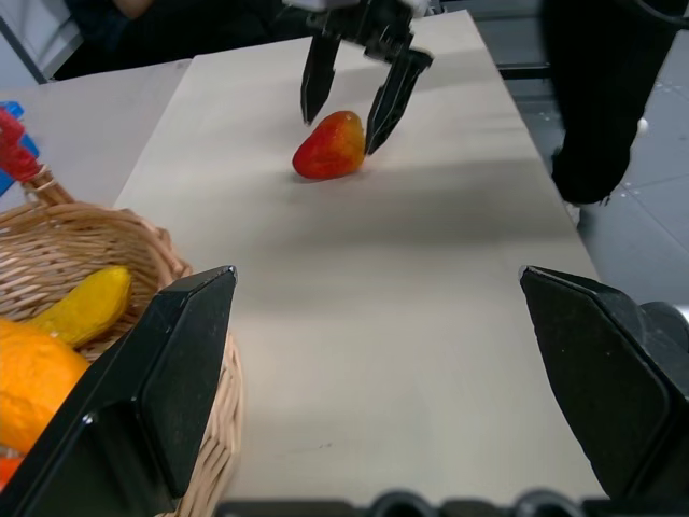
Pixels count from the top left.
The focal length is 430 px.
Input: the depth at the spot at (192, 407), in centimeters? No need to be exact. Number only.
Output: 7
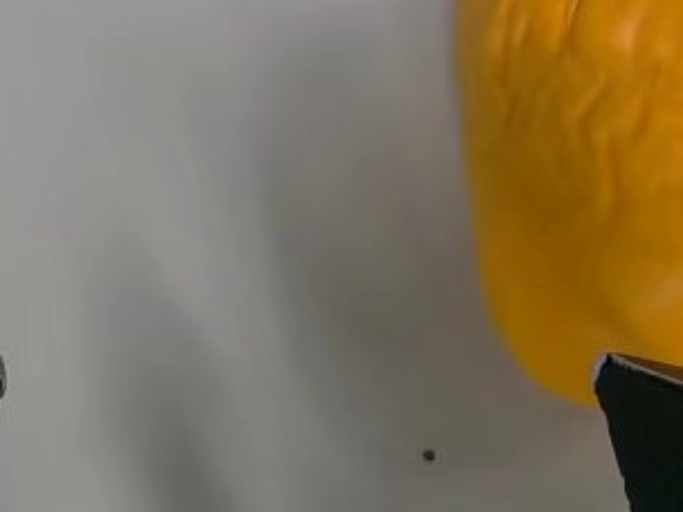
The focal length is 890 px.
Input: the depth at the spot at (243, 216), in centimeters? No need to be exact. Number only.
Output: 19
